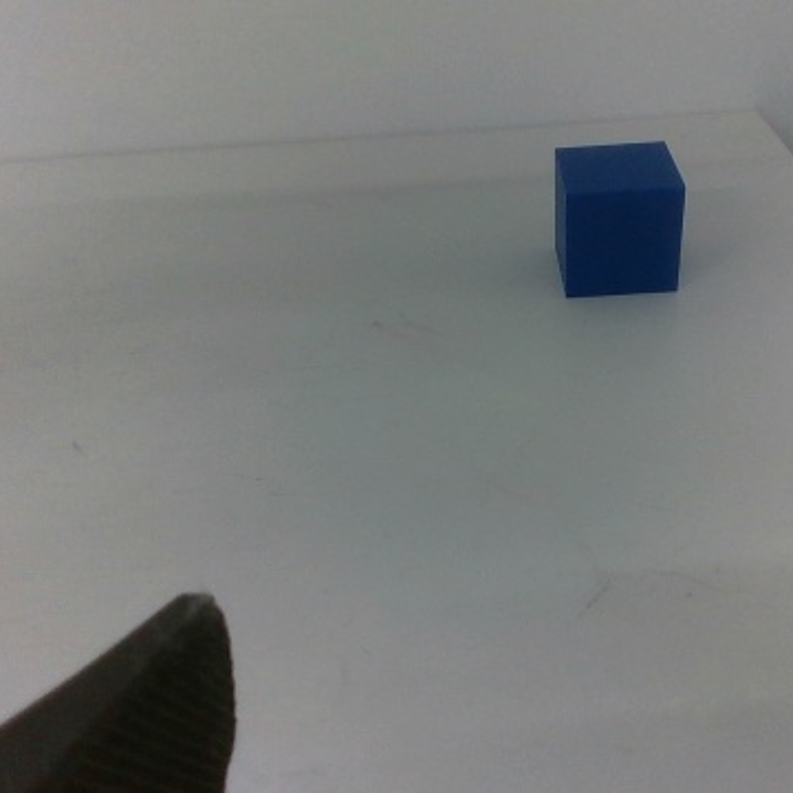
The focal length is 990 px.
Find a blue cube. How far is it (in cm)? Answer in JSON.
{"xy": [620, 188], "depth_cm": 42.2}
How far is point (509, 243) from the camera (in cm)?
49.7
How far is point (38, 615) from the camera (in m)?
0.309
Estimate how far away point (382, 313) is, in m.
0.449
